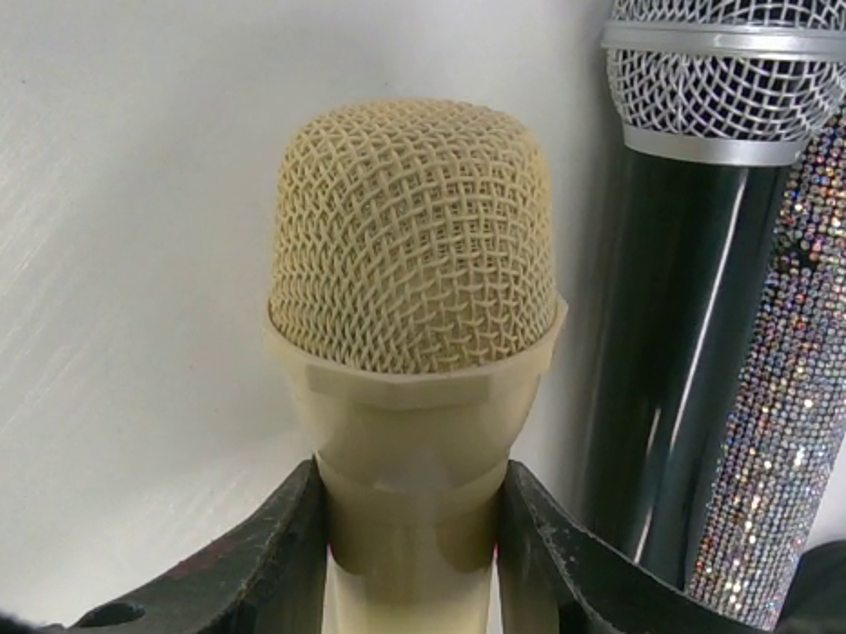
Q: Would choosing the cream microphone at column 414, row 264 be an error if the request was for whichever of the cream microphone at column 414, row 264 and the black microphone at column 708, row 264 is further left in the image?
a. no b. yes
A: a. no
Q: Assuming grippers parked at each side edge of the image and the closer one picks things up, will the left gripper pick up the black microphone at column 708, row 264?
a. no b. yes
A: a. no
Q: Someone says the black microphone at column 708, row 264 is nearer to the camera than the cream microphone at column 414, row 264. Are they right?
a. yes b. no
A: b. no
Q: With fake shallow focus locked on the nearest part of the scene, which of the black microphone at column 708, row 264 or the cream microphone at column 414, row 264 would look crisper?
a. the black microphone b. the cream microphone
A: b. the cream microphone
